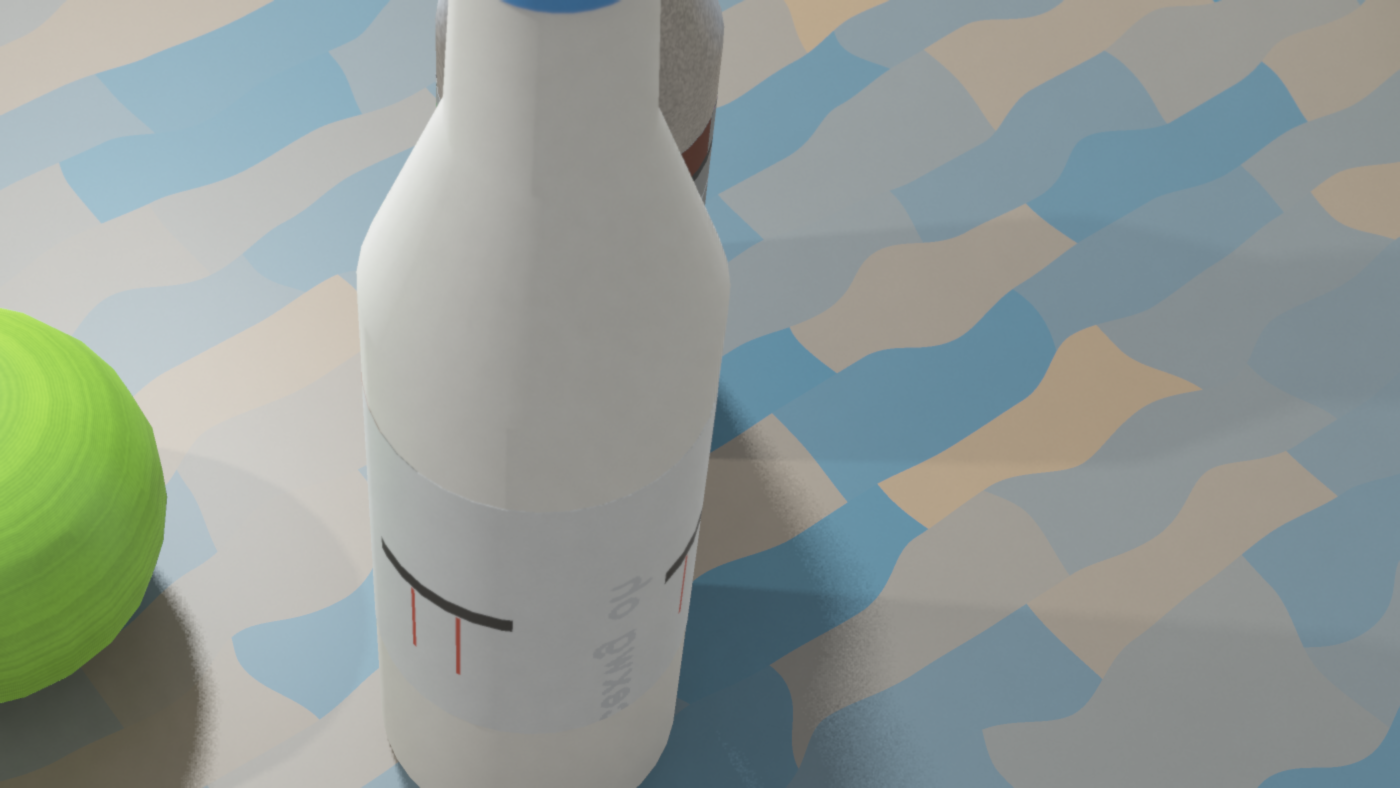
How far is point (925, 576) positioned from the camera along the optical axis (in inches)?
21.48

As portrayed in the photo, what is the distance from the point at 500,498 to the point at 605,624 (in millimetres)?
46

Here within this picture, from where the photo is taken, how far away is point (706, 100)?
1.596 ft

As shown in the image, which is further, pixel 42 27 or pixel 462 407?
pixel 42 27

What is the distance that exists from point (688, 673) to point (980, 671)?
0.201ft

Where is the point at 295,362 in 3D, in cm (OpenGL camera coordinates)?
(-9.0, 0.7, -56.6)

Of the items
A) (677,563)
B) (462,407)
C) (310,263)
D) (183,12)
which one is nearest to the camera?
(462,407)

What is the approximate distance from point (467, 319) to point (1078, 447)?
221 millimetres

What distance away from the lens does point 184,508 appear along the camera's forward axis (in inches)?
21.34

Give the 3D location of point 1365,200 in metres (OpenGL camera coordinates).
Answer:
(0.161, 0.047, -0.617)

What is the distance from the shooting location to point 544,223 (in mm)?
371

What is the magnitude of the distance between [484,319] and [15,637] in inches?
5.50

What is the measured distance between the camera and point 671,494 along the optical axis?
425 mm

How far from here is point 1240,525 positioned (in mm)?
559

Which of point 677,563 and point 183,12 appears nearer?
point 677,563

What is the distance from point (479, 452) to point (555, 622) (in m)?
0.051

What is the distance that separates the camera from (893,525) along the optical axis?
1.813 feet

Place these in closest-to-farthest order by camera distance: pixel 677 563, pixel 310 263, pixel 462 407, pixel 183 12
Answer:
pixel 462 407 < pixel 677 563 < pixel 310 263 < pixel 183 12

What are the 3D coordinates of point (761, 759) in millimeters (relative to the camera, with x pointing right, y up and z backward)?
(12, -74, -517)

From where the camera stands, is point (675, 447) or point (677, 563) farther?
point (677, 563)

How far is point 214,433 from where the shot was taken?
0.554 meters

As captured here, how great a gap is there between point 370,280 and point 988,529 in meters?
0.197

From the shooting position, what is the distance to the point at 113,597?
48.2 cm
